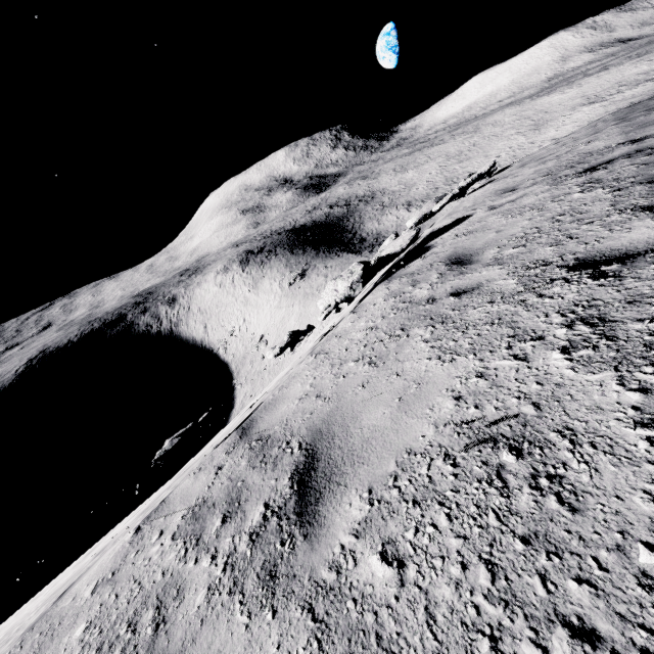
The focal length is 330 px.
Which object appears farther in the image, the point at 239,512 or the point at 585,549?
the point at 239,512

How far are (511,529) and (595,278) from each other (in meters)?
2.34

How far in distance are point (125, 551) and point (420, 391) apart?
286 cm

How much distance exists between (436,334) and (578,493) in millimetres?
2066

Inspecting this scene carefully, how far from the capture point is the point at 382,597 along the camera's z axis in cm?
146

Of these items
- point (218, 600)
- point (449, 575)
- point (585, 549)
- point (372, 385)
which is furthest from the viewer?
point (372, 385)

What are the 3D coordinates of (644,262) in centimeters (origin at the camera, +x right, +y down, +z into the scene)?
(249, -51, 257)

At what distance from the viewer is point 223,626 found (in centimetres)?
176

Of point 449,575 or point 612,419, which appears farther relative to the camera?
point 612,419

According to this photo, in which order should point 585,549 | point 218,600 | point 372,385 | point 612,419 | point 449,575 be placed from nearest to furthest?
point 585,549 → point 449,575 → point 612,419 → point 218,600 → point 372,385

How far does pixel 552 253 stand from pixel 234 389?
52299 millimetres

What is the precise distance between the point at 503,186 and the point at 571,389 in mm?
8463

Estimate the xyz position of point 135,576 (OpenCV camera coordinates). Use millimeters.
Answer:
(-1442, 1880, 2461)

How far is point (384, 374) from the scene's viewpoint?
322cm

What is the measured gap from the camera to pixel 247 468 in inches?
120

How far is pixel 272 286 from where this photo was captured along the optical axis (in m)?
64.1

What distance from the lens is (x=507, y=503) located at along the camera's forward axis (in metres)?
1.53

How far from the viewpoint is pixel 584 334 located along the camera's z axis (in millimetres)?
2229

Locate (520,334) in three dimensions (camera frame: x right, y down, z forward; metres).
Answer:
(1.55, 0.06, 2.61)

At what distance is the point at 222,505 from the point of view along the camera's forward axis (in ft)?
9.01

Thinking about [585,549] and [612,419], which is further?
[612,419]

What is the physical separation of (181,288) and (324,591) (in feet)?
280

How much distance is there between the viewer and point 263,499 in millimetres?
2527
